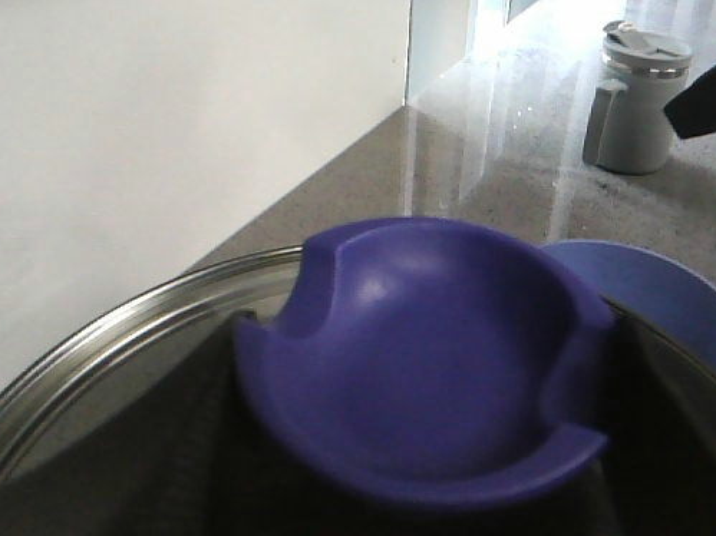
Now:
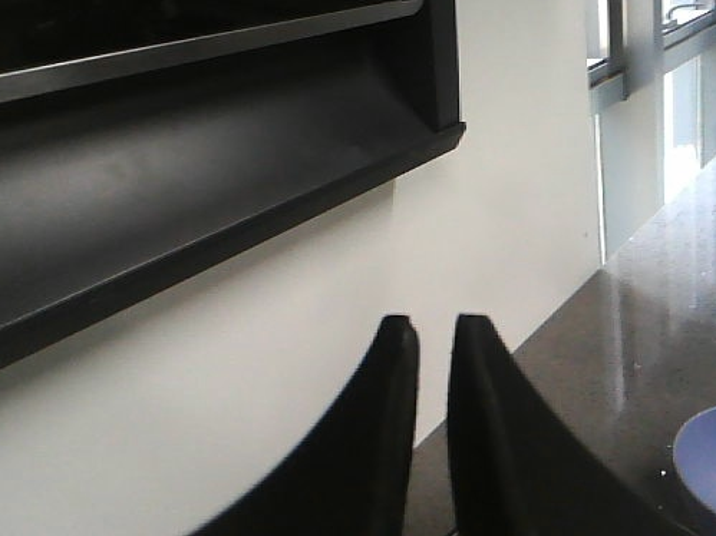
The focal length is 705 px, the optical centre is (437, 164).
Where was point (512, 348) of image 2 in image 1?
[292, 186]
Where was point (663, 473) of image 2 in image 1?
hidden
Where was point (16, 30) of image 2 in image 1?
out of view
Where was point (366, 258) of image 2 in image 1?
[45, 8]
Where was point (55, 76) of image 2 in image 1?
out of view
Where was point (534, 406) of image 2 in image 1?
on the gripper
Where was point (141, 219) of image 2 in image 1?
out of view
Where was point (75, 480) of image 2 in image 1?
out of view
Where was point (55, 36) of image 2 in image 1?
out of view
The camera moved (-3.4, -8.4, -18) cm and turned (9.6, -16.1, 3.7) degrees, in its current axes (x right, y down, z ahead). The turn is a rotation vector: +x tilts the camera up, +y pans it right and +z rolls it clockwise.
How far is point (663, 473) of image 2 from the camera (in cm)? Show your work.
Match in image 1: hidden, so can't triangulate
Depth by eye ≈ 62.5 cm
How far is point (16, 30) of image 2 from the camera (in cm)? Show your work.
Match in image 1: out of view, so can't triangulate
Depth by eye ≈ 32.7 cm
